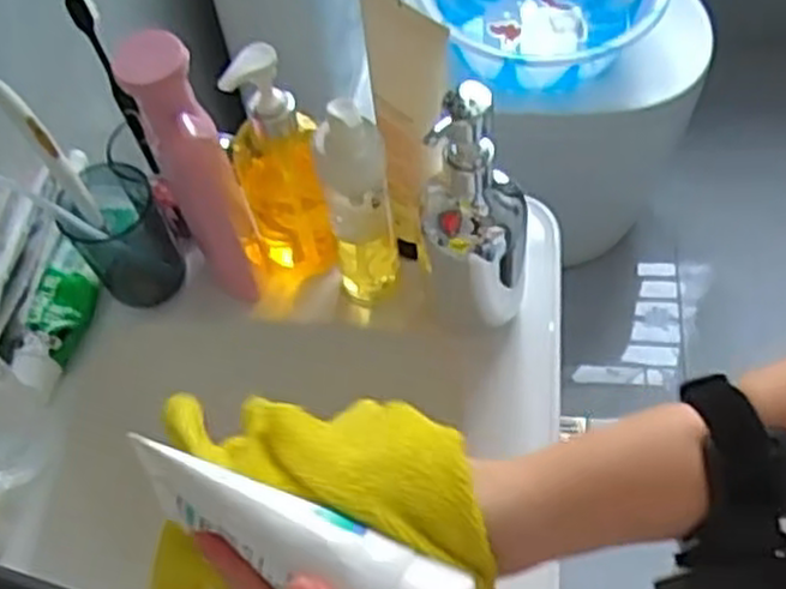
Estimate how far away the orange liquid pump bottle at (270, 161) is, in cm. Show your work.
Opposite edges: (255, 42), (297, 281)
Real span ≈ 17.6 cm
Apparent span = √((297 - 255)² + (281 - 42)²) = 243 px
Focal length ≈ 890 px
Distance = focal length × real span / apparent span = 890 × 17.6 / 243 = 64.5 cm
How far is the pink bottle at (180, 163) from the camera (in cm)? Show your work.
Opposite edges: (133, 32), (258, 299)
Real span ≈ 20.2 cm
Apparent span = √((258 - 133)² + (299 - 32)²) = 295 px
Distance = focal length × real span / apparent span = 890 × 20.2 / 295 = 60.9 cm
